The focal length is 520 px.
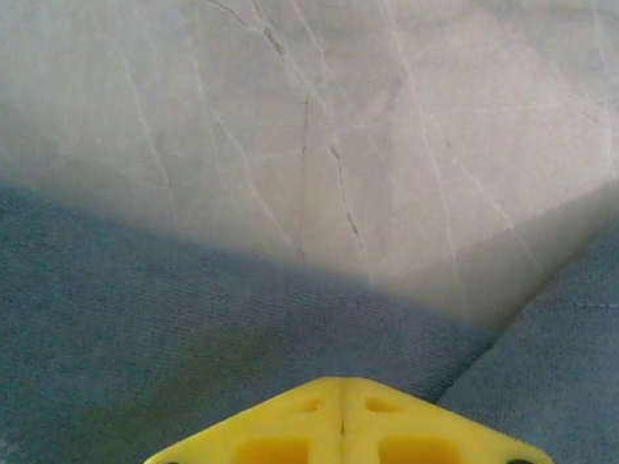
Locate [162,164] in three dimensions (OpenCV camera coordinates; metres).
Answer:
(-0.028, -0.013, 0.099)

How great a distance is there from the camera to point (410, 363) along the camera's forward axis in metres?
0.108

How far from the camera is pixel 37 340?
9.6 centimetres

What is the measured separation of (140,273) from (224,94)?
37mm

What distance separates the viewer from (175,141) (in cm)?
9.8

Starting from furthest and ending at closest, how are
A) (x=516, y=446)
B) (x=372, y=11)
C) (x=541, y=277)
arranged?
(x=541, y=277)
(x=372, y=11)
(x=516, y=446)

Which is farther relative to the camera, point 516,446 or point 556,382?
point 556,382

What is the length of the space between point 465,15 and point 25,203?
3.47 inches

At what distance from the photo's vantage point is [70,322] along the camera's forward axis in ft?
0.316

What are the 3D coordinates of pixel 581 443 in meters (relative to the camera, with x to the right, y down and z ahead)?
(0.054, 0.042, 0.100)

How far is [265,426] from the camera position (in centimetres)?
7.4

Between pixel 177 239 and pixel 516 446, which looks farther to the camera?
pixel 177 239

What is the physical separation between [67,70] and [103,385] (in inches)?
2.25

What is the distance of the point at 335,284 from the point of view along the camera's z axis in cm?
10.9

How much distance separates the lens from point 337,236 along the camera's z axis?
107 mm

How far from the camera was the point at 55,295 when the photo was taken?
96 mm

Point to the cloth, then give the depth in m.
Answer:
[82, 328], 0.097 m

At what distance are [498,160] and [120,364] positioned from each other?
8.4 centimetres
